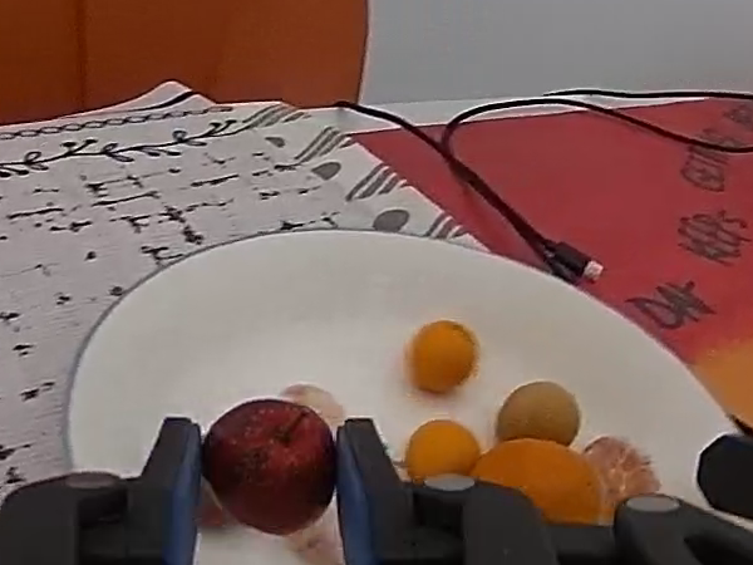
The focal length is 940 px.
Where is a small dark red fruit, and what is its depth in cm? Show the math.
Location: (271, 455)
Edge pixels: (269, 399), (269, 532)
Apparent size = 532 - 399 = 133 px
Actual size: about 2.0 cm
Distance from the camera = focal length * actual size / apparent size = 940 * 2.0 / 133 = 14.1 cm
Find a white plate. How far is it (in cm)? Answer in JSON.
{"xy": [230, 324], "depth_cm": 29.9}
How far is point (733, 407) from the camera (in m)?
0.353
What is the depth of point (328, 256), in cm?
32.6
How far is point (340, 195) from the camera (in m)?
0.425
